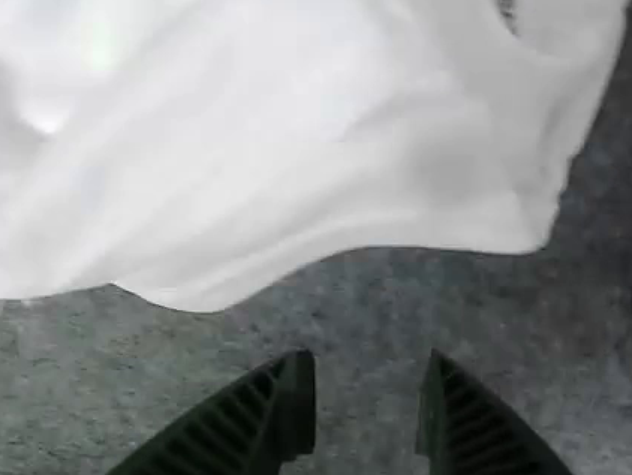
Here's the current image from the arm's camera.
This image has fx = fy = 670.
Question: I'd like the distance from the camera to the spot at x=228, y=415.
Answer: Approx. 0.111 m

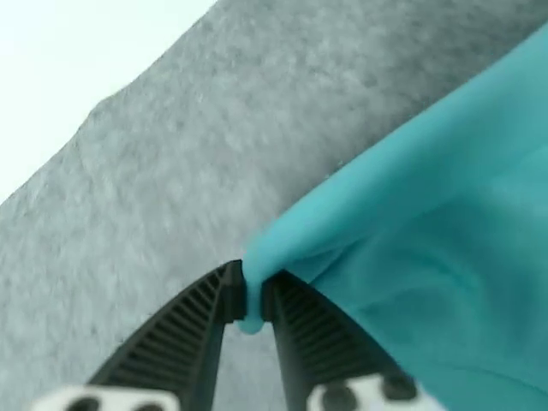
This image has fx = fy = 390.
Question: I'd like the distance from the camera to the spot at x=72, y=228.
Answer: Approx. 0.250 m

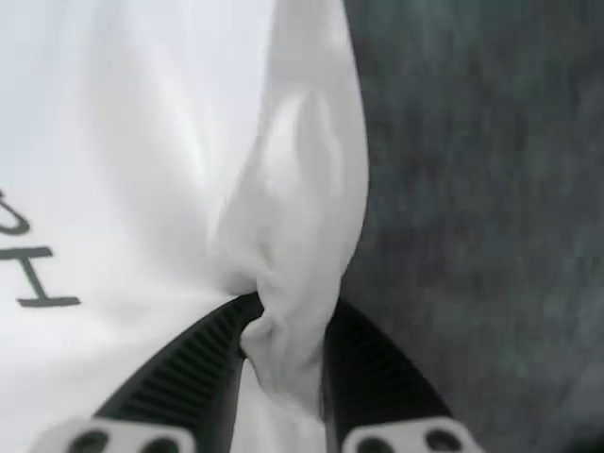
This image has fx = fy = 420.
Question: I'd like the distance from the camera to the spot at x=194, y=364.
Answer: Approx. 0.096 m

